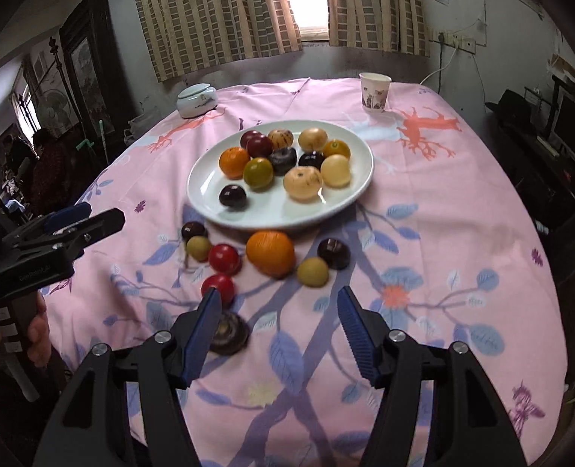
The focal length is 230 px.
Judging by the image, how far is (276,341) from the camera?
0.589 ft

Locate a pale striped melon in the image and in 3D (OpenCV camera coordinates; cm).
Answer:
[302, 183], at (1.7, -5.6, 25.4)

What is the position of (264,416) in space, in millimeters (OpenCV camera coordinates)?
(-16, 132, 128)

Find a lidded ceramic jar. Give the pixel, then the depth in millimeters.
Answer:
(196, 99), 566 millimeters

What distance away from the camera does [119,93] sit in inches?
44.86

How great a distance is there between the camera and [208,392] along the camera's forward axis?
14.2 centimetres

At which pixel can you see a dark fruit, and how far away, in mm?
(229, 334), 169 mm

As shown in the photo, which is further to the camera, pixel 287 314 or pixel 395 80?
pixel 395 80

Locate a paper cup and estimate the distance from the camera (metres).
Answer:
(375,91), 0.402 metres

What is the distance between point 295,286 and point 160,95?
66.98 inches

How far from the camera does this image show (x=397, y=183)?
0.28m

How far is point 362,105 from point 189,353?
561mm

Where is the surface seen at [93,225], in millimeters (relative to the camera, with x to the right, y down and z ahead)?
(-132, -5, 117)

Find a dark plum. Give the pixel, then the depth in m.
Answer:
[232,196], 0.270 m

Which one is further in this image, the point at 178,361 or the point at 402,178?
the point at 402,178

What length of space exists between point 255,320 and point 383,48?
1082mm

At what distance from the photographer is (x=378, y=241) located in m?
0.23

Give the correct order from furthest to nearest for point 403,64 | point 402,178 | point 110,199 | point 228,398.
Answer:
point 403,64 > point 110,199 > point 402,178 > point 228,398

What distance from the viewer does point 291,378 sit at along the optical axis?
0.513 feet

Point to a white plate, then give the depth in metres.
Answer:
(205, 197), 0.298 metres

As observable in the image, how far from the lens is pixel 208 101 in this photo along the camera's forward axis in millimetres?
588

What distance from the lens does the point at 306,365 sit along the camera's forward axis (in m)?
0.16

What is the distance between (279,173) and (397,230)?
17.1cm
